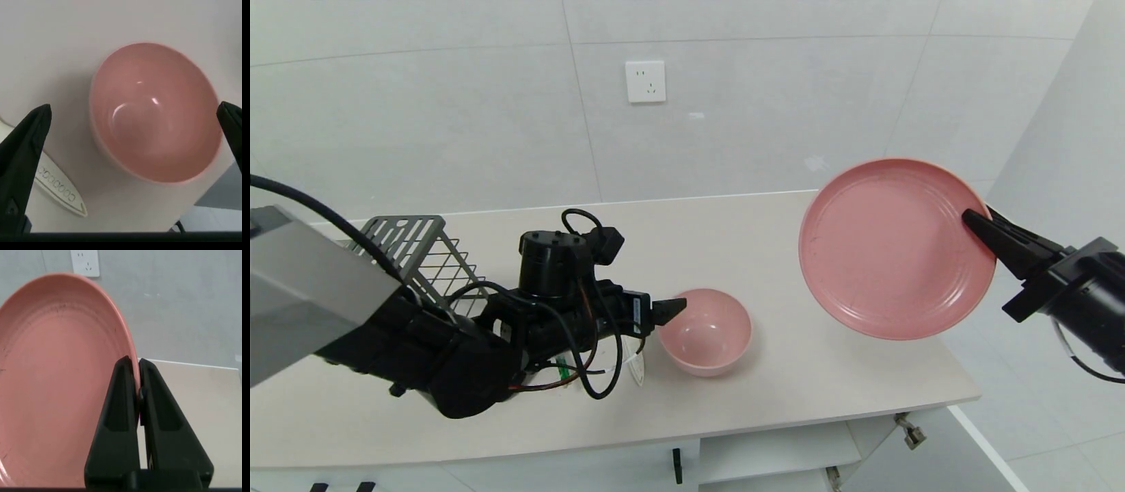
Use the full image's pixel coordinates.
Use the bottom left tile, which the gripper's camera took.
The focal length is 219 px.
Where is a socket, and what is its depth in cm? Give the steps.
Location: (85, 262)
Edge pixels: (72, 264), (99, 264)
Apparent size = 99 - 72 = 27 px
Actual size ≈ 7.4 cm
Depth = focal length * actual size / apparent size = 219 * 7.4 / 27 = 60.0 cm
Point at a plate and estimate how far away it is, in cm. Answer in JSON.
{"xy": [47, 378], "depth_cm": 17.4}
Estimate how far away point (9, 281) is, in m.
0.698
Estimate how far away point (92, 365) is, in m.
0.155
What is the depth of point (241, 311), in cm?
56.4
